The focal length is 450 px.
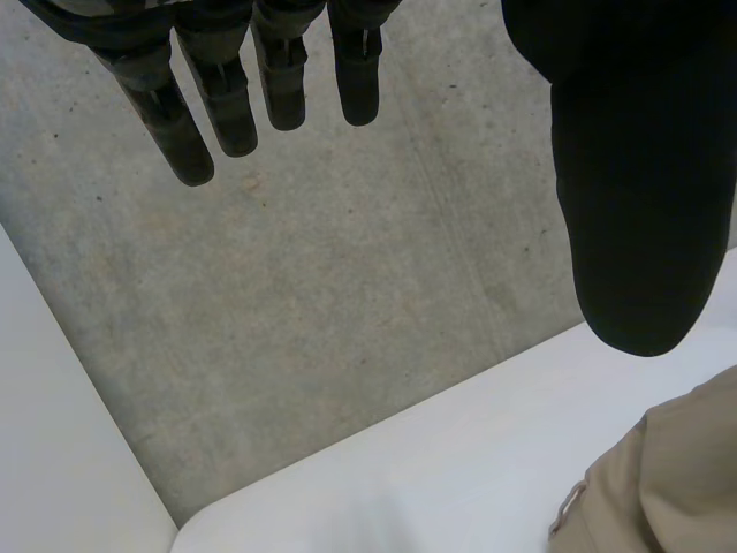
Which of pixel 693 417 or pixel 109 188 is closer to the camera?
pixel 693 417

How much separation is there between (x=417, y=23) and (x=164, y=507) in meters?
0.791

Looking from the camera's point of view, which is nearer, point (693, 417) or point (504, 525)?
point (693, 417)

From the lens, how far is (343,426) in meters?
0.700

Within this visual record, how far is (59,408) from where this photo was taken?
54.1 centimetres

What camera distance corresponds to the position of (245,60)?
61.1 cm

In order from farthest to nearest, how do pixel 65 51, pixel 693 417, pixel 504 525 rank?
pixel 65 51 → pixel 504 525 → pixel 693 417

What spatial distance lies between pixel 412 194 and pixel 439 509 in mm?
420

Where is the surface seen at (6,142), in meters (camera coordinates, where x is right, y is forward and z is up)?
(-0.468, 0.577, 0.178)

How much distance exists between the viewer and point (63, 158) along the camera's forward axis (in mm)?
590

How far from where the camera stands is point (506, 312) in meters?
0.720

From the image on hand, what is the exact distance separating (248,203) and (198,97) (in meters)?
0.154

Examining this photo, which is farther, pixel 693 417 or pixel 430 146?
pixel 430 146

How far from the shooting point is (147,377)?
0.643 meters

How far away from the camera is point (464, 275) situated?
0.701 m

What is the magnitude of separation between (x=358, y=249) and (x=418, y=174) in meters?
0.142

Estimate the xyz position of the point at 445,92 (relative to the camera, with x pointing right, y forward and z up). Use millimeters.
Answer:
(111, 660, 275)

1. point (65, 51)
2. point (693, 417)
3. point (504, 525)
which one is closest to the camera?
point (693, 417)

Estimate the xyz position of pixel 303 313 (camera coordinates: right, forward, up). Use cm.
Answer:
(-9.7, 66.7, -5.0)

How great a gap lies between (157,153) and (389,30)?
36.6 centimetres

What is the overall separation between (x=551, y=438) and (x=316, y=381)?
13.18 inches

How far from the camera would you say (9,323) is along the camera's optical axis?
52.7 cm

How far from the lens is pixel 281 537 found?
550 millimetres
